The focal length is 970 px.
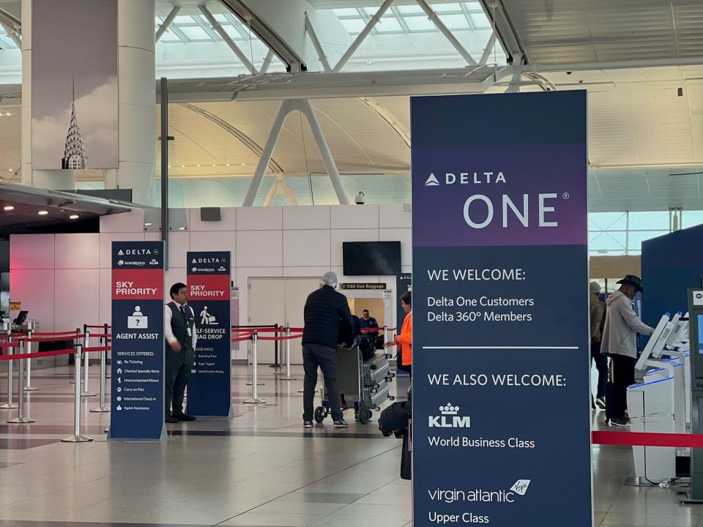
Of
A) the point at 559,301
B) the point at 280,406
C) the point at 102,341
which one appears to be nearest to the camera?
the point at 559,301

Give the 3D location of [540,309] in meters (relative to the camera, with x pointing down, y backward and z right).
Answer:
(0.20, -4.16, 0.81)

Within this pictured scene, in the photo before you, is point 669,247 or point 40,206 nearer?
point 669,247

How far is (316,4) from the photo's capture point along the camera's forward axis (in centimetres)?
2630

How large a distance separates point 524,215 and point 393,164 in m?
32.9

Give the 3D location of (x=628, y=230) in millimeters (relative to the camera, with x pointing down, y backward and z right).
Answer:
(-1400, -40781, 11642)

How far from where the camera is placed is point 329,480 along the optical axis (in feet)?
26.0

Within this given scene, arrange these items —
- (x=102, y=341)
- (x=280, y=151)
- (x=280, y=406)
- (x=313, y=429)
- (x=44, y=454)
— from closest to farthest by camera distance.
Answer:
(x=44, y=454) < (x=313, y=429) < (x=280, y=406) < (x=102, y=341) < (x=280, y=151)

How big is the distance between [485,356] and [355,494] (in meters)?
3.42

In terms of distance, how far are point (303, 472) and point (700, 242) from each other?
517 cm

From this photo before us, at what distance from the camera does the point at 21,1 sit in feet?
74.7

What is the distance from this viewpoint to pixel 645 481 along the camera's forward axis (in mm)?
7793

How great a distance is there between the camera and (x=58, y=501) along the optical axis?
7.08 meters

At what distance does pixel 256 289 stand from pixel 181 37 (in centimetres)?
1027

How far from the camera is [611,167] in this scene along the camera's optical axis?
1436 inches

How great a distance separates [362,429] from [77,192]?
1293cm

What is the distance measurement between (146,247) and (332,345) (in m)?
2.44

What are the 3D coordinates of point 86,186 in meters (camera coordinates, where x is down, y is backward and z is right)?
(-2.77, -34.81, -9.49)

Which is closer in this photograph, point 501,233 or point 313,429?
point 501,233

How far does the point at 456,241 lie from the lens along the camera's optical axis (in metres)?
4.24

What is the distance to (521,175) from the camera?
4.19 metres

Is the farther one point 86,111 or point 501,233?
point 86,111

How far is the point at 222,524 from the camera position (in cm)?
621
